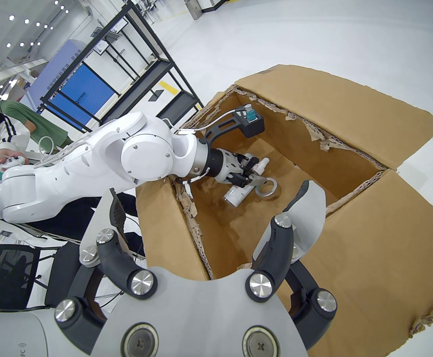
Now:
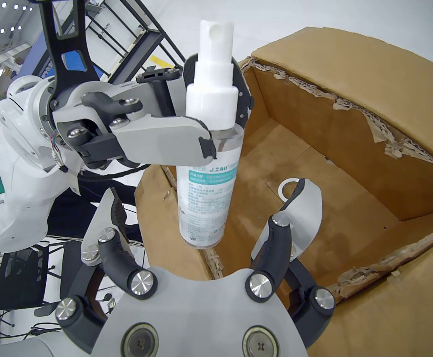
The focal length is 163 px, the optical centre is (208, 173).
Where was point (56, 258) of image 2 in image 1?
[44, 267]
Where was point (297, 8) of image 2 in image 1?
[291, 47]
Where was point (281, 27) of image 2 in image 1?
[276, 63]
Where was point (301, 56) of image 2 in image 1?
[267, 85]
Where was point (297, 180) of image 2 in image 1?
[271, 180]
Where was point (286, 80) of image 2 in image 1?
[257, 101]
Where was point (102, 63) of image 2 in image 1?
[114, 84]
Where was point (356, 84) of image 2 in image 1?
[299, 102]
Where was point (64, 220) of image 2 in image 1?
[64, 218]
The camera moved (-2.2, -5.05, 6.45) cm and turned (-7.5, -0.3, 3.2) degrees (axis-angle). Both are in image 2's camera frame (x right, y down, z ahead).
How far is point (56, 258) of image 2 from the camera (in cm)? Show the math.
Same point in image 1: (44, 267)
Lens distortion: too large to triangulate
Estimated depth ~ 185.8 cm
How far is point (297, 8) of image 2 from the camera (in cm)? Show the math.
Same point in image 1: (291, 47)
Lens distortion: too large to triangulate
Estimated depth ~ 129.8 cm
